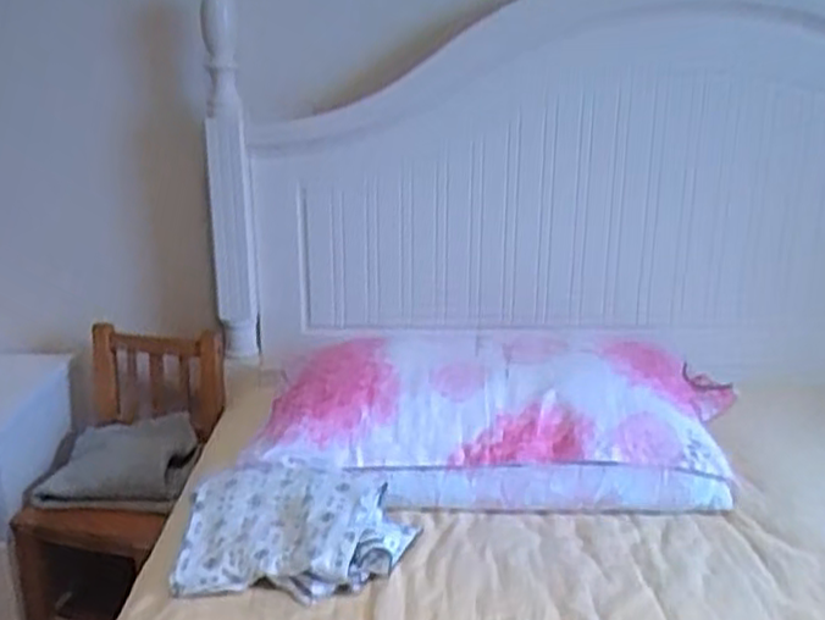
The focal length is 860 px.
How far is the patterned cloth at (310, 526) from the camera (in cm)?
116.5
